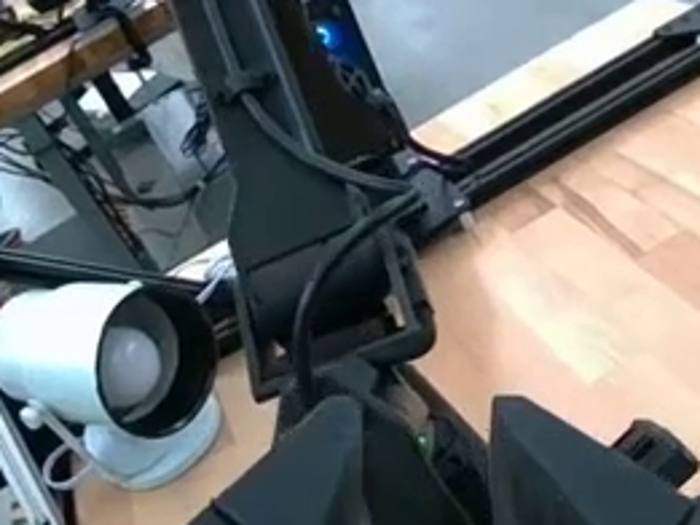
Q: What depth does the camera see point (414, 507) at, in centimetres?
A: Point (414, 507) sits about 32.5 centimetres away.
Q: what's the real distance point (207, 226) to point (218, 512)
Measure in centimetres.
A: Roughly 231.3 centimetres.
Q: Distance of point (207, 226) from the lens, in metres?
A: Close to 2.353 metres.
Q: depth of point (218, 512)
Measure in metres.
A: 0.073 metres.
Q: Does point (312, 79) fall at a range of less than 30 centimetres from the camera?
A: no
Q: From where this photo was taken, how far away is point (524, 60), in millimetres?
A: It's roughly 2891 millimetres from the lens.
